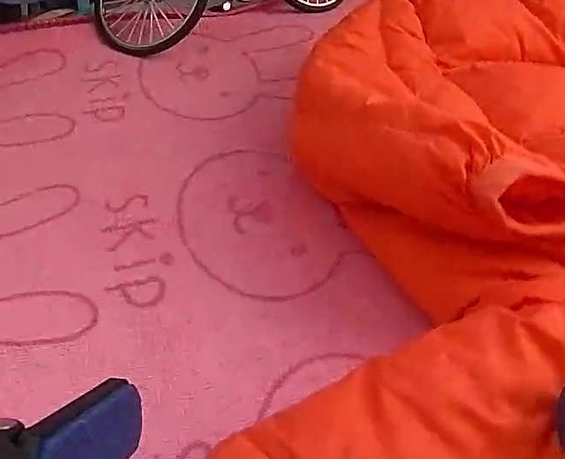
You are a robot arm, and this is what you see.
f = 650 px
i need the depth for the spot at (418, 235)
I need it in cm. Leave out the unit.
20.2
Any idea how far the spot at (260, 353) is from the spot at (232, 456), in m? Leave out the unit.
0.066
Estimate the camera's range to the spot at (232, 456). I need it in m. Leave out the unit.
0.130
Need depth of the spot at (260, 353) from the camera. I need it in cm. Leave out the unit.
19.4
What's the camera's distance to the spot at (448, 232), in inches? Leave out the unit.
7.7
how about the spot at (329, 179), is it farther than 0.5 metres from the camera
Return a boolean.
False
